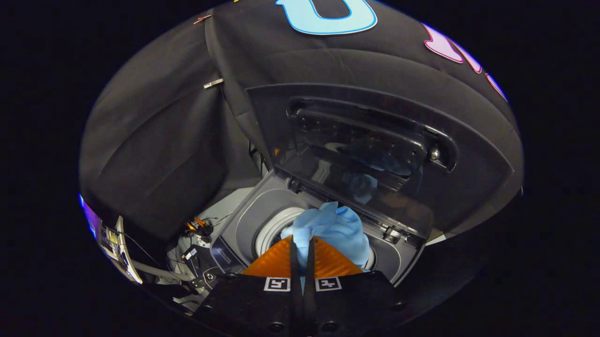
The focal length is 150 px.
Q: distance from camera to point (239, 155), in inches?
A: 38.8 inches.
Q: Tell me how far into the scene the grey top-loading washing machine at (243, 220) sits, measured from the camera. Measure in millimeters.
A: 296 millimeters.
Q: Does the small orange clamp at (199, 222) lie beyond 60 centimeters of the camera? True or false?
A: True.
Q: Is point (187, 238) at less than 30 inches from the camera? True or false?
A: False.
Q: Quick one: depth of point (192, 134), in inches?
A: 25.5 inches.
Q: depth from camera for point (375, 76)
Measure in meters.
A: 0.307 meters.
